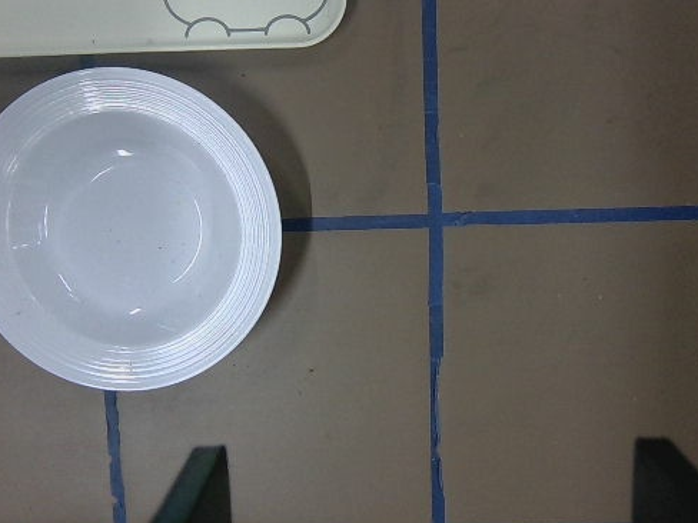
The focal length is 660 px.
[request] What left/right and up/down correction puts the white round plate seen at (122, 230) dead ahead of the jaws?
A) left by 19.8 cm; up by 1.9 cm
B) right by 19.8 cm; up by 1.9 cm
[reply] A)
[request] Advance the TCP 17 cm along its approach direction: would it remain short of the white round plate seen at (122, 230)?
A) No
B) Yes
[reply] B)
